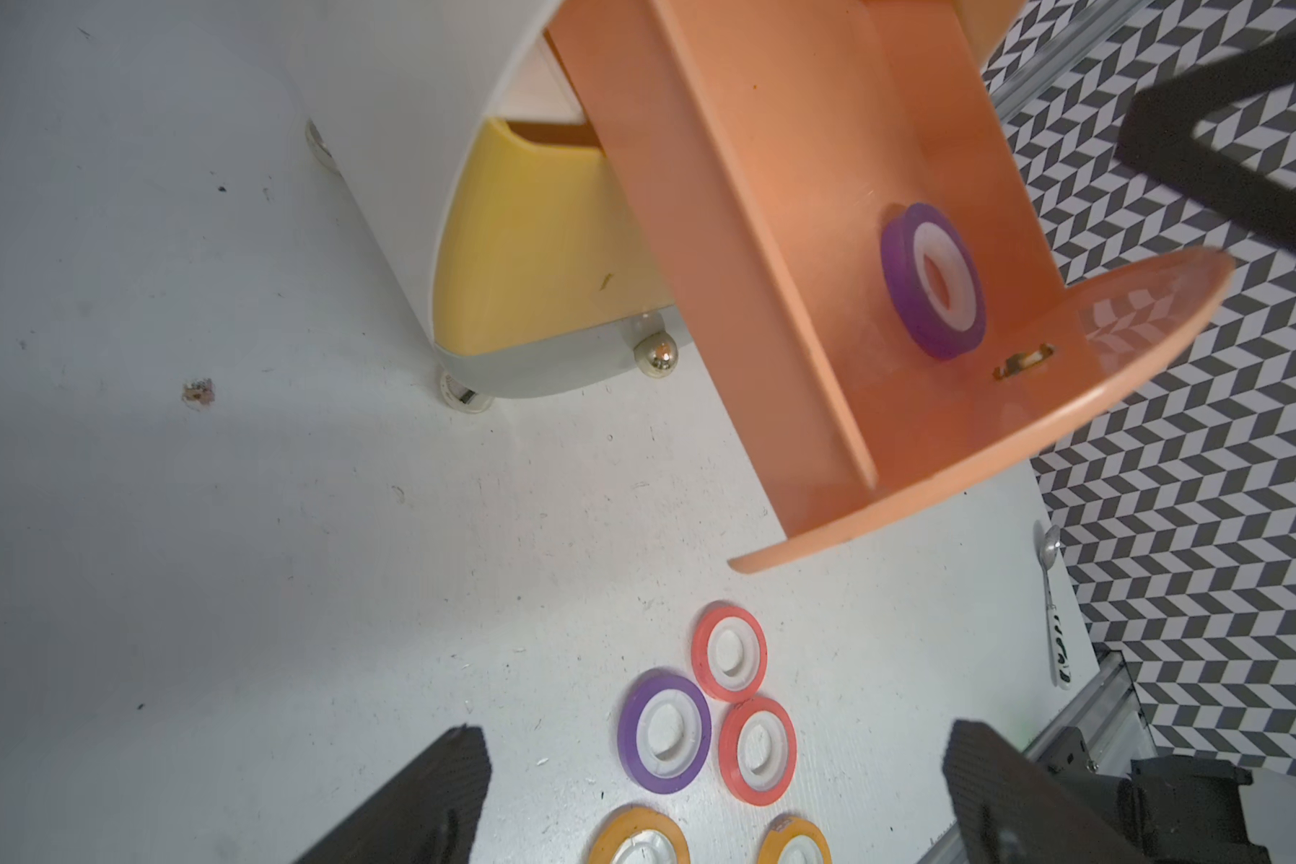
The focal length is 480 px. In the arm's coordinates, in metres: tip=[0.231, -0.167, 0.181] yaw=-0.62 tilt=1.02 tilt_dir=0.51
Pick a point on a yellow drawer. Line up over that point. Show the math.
Yellow drawer: pixel (529, 245)
Where the gripper would land: (471, 699)
Gap right in the picture ≈ -0.039 m (measured parallel to the ground, though from here the point appears right of the landing spot)
Gap up in the picture ≈ 0.103 m
Picture right, in the arm's axes = (cos(yaw), sin(yaw)) = (cos(-0.62), sin(-0.62)) = (0.814, -0.581)
Picture up, in the arm's axes = (-sin(yaw), cos(yaw)) = (0.581, 0.814)
Move = gap right · picture right + gap up · picture up = -0.039 · (0.814, -0.581) + 0.103 · (0.581, 0.814) = (0.028, 0.107) m
Goal = tip + move = (0.231, -0.167) + (0.028, 0.107) = (0.259, -0.060) m
Length of the move = √(0.028² + 0.107²) = 0.111 m
Lined up before the move (within 0.02 m)? 0.111 ≥ 0.02, so no
